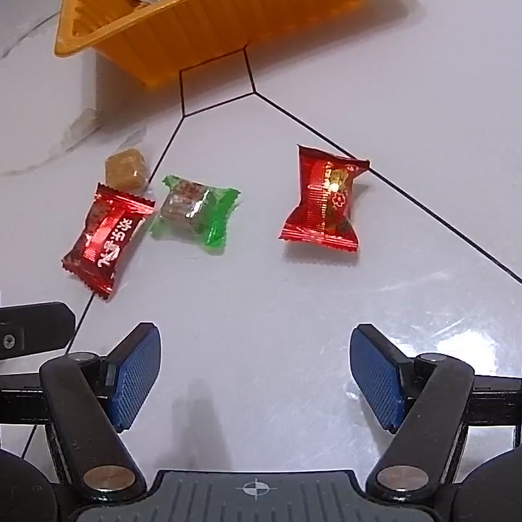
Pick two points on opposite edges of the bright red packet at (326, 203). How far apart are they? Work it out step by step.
Real size: about 4.1 cm
Edge pixels: (318, 245), (337, 155)
Size in pixels = sqrt((337 - 318)^2 + (245 - 155)^2) = 92 px
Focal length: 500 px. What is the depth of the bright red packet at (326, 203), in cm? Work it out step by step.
Depth = focal length * real size / size in pixels = 500 * 4.1 / 92 = 22.3 cm
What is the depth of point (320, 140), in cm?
25.6
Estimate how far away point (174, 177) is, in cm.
24.8
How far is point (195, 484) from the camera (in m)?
0.06
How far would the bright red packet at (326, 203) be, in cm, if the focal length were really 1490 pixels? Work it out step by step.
Depth = focal length * real size / size in pixels = 1490 * 4.1 / 92 = 66.4 cm
